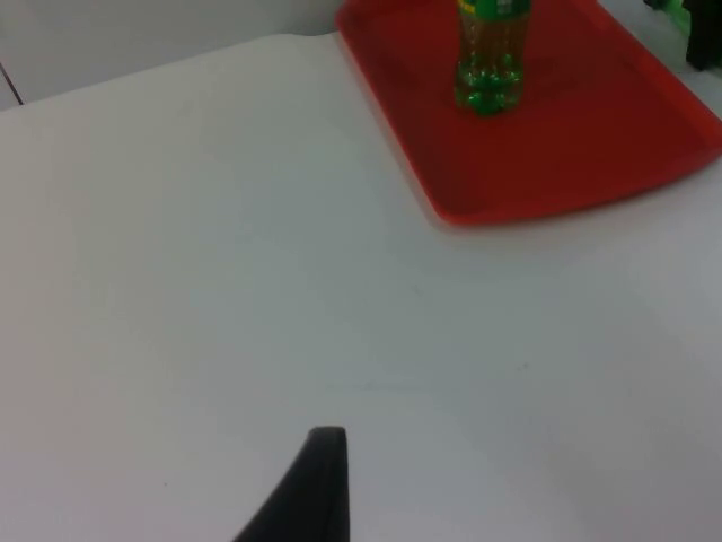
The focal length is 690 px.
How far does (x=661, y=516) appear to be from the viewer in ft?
1.285

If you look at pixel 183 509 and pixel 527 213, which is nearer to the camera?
pixel 183 509

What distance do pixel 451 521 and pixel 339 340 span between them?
145 millimetres

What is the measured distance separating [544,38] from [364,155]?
0.789 ft

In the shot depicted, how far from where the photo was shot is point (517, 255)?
0.521 m

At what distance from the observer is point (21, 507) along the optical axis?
42.0cm

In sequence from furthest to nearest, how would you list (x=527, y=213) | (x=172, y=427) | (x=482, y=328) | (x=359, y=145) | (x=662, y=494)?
(x=359, y=145)
(x=527, y=213)
(x=482, y=328)
(x=172, y=427)
(x=662, y=494)

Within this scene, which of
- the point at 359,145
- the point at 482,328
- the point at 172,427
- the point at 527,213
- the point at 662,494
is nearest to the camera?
the point at 662,494

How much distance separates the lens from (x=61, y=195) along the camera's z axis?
59.8 centimetres

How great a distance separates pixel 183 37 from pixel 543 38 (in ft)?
1.182

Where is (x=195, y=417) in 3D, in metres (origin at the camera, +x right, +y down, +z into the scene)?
(-0.110, 0.087, 0.451)

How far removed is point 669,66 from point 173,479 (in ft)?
1.866

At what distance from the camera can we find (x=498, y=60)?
587mm

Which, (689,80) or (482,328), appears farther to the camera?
(689,80)

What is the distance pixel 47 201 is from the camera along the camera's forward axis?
59.5 centimetres

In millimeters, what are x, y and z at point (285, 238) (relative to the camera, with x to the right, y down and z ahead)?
(-63, -36, 548)

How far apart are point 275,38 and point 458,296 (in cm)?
39.0

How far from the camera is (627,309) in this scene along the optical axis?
0.483 meters

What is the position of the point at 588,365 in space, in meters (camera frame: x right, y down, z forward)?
(0.147, 0.054, 0.457)

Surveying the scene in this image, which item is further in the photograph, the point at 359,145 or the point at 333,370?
the point at 359,145

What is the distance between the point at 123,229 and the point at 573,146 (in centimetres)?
38.1

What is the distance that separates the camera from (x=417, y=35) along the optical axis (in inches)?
28.23

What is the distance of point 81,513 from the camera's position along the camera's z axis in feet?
1.362
